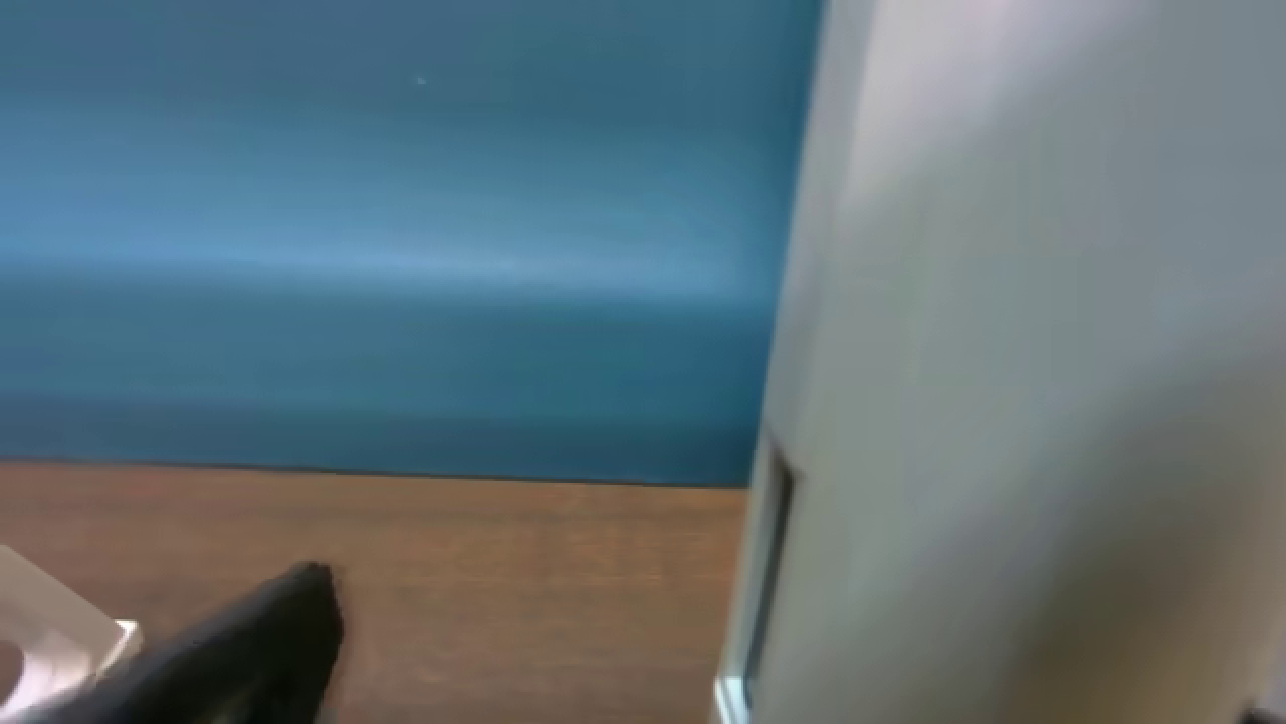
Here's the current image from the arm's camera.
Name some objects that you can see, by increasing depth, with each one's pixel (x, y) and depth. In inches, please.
1. beige plastic part: [65, 642]; 9.1 in
2. blue panel: [509, 238]; 14.8 in

